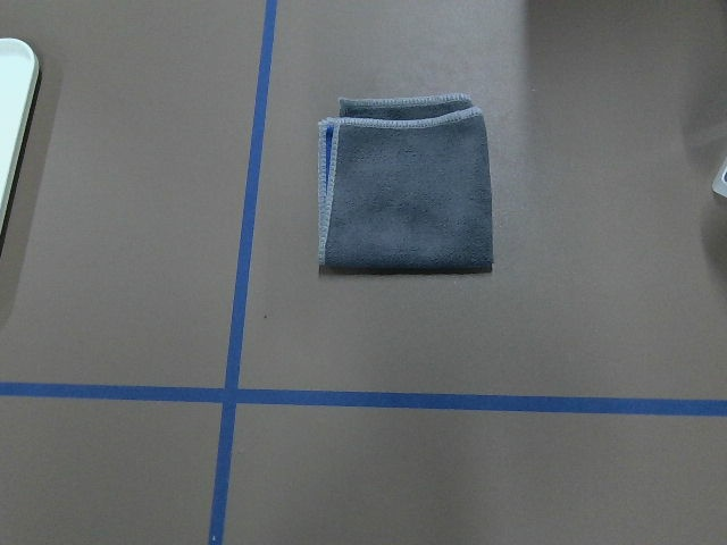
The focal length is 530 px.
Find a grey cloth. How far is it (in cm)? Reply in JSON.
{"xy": [408, 184], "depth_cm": 38.7}
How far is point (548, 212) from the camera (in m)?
0.38
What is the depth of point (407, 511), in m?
0.34
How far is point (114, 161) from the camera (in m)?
0.44
